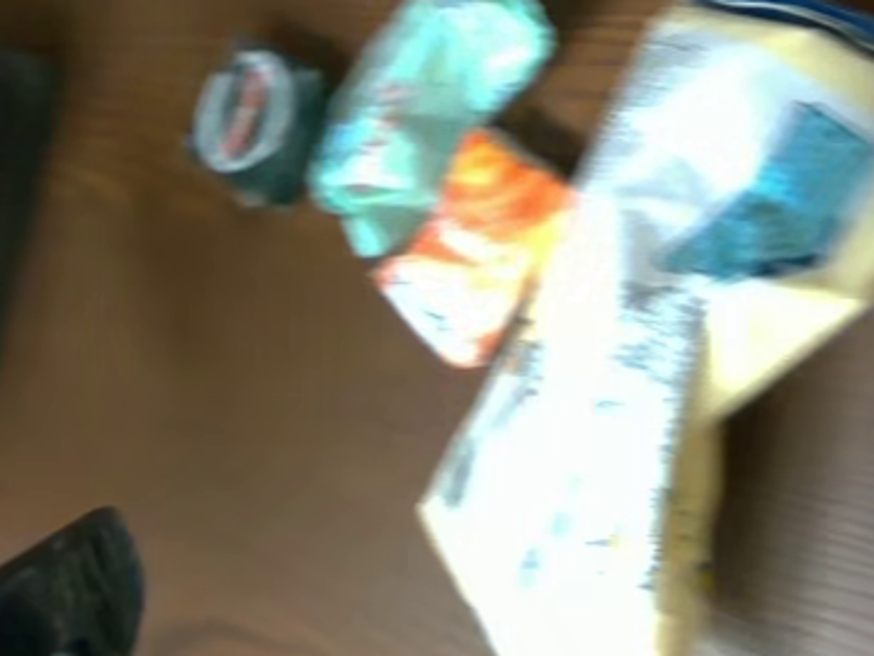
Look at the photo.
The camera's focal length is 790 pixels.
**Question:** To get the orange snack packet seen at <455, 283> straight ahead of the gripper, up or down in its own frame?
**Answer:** down

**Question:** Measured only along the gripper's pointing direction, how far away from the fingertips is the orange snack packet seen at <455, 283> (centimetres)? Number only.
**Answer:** 16.9

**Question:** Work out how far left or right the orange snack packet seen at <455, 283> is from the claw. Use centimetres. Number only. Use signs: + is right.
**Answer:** -2.0

